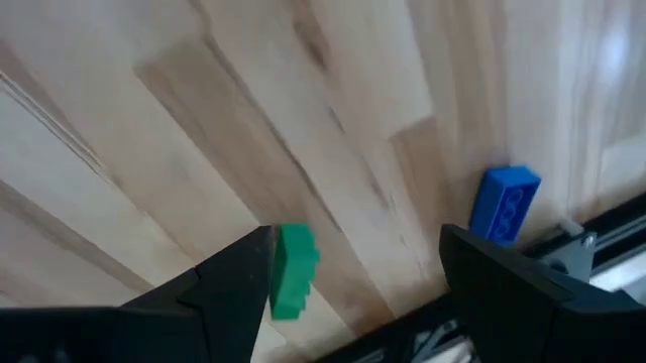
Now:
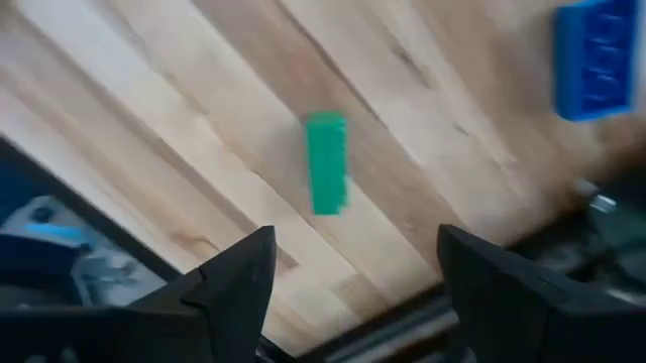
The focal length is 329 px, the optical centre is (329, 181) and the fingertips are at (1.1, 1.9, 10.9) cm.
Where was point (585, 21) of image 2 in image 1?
[506, 191]
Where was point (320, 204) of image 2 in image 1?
[284, 310]
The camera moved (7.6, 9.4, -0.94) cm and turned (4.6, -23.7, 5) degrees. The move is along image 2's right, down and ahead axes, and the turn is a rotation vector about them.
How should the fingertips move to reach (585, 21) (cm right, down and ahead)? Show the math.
In image 1: (506, 191)
Lens distortion: small
With the camera's turn undone = (506, 191) rotated by (-4.6, 23.7, -5) degrees = (753, 198)
Disparity in y = 198 − 21 = 177 px
Pixels from centre = 198 − 181 = 17 px
Depth = (focal length × move down − pixels from centre × move ahead) ÷ disparity = (329 × 9.4 − 17 × (-0.94)) ÷ 177 = (3092.6 − (-15.98)) ÷ 177 = 3108.58 ÷ 177 = 17.6 cm
Right of the camera ≈ 13.9 cm
Down from the camera ≈ -8.7 cm
From the fingertips = (right, down, depth) − fingertips = (13.9, -8.7, 17.6) − (1.1, 1.9, 10.9) = (12.8, -10.6, 6.7) cm
Would the fingertips close on that exact spot? no
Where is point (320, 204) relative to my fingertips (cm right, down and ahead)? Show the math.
In image 1: (284, 310)
Lens distortion: small
With the camera's turn undone = (284, 310) rotated by (-4.6, 23.7, -5) degrees = (437, 345)
Disparity in y = 345 − 204 = 141 px
Pixels from centre = 345 − 181 = 164 px
Depth = (focal length × move down − pixels from centre × move ahead) ÷ disparity = (329 × 9.4 − 164 × (-0.94)) ÷ 141 = (3092.6 − (-154.16)) ÷ 141 = 3246.76 ÷ 141 = 23.0 cm
Right of the camera = (x − centre x) × depth ÷ focal length = (320 − 329) × 23.0 ÷ 329 = -0.6 cm
Down from the camera = (y − centre y) × depth ÷ focal length = (204 − 181) × 23.0 ÷ 329 = 1.6 cm
From the fingertips = (right, down, depth) − fingertips = (-0.6, 1.6, 23.0) − (1.1, 1.9, 10.9) = (-1.7, -0.3, 12.1) cm
Would the fingertips close on that exact spot? no
